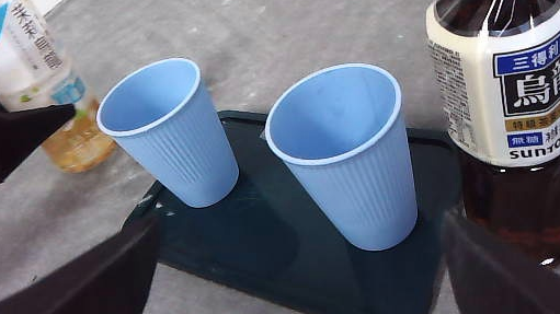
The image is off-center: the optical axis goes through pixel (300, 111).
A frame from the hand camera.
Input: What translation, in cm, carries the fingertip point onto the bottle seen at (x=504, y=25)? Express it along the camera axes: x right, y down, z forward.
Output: (7.7, -6.2, 6.6)
